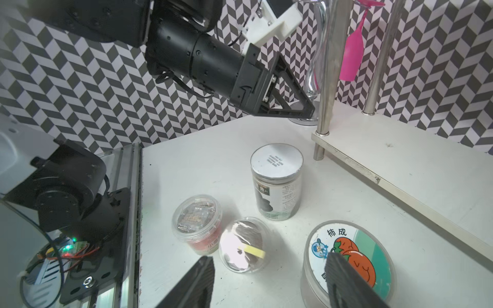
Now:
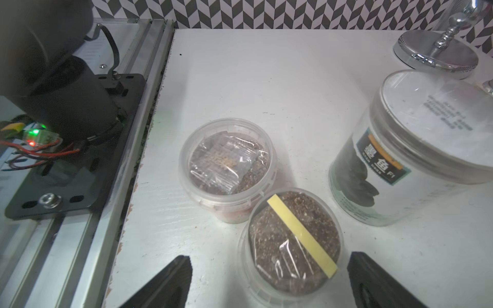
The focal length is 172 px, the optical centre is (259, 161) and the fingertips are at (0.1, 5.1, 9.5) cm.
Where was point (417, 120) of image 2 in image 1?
[263, 168]
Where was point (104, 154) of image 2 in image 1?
[115, 244]
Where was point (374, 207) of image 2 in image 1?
[273, 209]
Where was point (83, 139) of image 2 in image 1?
[100, 240]
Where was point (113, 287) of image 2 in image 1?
out of view
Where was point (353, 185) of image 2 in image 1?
[262, 203]
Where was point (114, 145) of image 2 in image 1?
[121, 237]
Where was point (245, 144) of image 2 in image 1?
[204, 205]
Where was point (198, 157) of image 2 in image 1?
[181, 219]
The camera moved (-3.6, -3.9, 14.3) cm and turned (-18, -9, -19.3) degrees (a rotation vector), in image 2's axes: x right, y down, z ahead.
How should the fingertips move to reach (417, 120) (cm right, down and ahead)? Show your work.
Match in image 1: (263, 168)
Lens distortion: small
With the camera's turn undone = (263, 168) rotated by (18, 9, 19.3) degrees = (297, 119)
Disparity in x = 297 - 417 = -120 px
Pixels from centre = 297 - 259 = 38 px
Depth = (focal length * move right - pixels from centre * move ahead) / disparity = (172 * (-3.6) - 38 * 14.3) / (-120) = (-619.2 - 543.4) / (-120) = -1162.6 / (-120) = 9.7 cm
Right of the camera = (x - centre x) * depth / focal length = (417 - 259) * 9.7 / 172 = 8.9 cm
Down from the camera = (y - centre y) * depth / focal length = (120 - 161) * 9.7 / 172 = -2.3 cm
Offset = (right, down, depth) - fingertips = (8.9, -2.3, 9.7) - (0.1, 5.1, 9.5) = (8.8, -7.4, 0.2) cm
Between the fingers? no
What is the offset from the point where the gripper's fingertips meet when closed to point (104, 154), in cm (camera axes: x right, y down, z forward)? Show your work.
Match in image 1: (115, 244)
Lens distortion: small
With the camera's turn undone = (115, 244) rotated by (18, 9, 19.3) degrees = (154, 141)
Disparity in x = 154 - 104 = 50 px
Pixels from centre = 154 - 259 = -105 px
Depth = (focal length * move right - pixels from centre * move ahead) / disparity = (172 * (-3.6) - (-105) * 14.3) / 50 = (-619.2 - (-1501.5)) / 50 = 882.3 / 50 = 17.6 cm
Right of the camera = (x - centre x) * depth / focal length = (104 - 259) * 17.6 / 172 = -15.9 cm
Down from the camera = (y - centre y) * depth / focal length = (154 - 161) * 17.6 / 172 = -0.7 cm
Offset = (right, down, depth) - fingertips = (-15.9, -0.7, 17.6) - (0.1, 5.1, 9.5) = (-16.0, -5.8, 8.1) cm
Between the fingers? no
